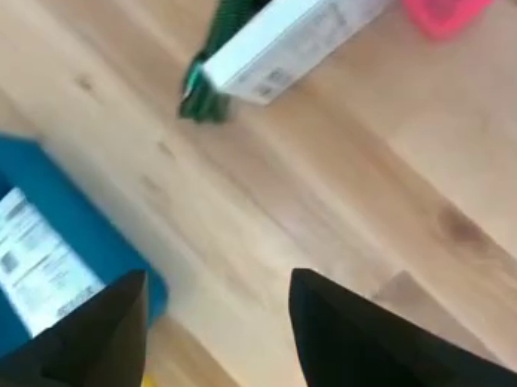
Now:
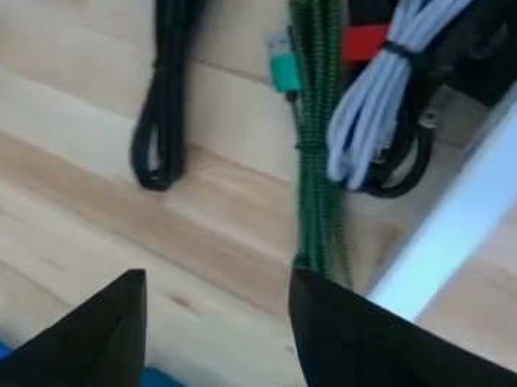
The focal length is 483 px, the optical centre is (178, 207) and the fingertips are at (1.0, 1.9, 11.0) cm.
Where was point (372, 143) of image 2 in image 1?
out of view
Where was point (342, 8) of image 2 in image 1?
out of view
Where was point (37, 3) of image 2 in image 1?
out of view
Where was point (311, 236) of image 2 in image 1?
[216, 34]
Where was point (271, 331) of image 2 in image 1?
[148, 125]
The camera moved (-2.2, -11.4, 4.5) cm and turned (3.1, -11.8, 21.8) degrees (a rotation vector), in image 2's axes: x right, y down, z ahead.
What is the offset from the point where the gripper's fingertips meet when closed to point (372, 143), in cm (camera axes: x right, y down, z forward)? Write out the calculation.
Match in image 1: out of view, so can't triangulate
Depth ≈ 18.3 cm
Right of the camera = (x − centre x) × depth ÷ focal length = (372 − 178) × 18.3 ÷ 483 = 7.4 cm
Down from the camera = (y − centre y) × depth ÷ focal length = (143 − 207) × 18.3 ÷ 483 = -2.4 cm
Offset = (right, down, depth) − fingertips = (7.4, -2.4, 18.3) − (1.0, 1.9, 11.0) = (6.4, -4.3, 7.3) cm
Between the fingers? no
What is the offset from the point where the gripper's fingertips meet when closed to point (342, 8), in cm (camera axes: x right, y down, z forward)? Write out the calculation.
Match in image 1: out of view, so can't triangulate
Depth ≈ 21.4 cm
Right of the camera ≈ 7.3 cm
Down from the camera ≈ -9.0 cm
Offset = (right, down, depth) − fingertips = (7.3, -9.0, 21.4) − (1.0, 1.9, 11.0) = (6.3, -10.9, 10.4) cm
Between the fingers? no
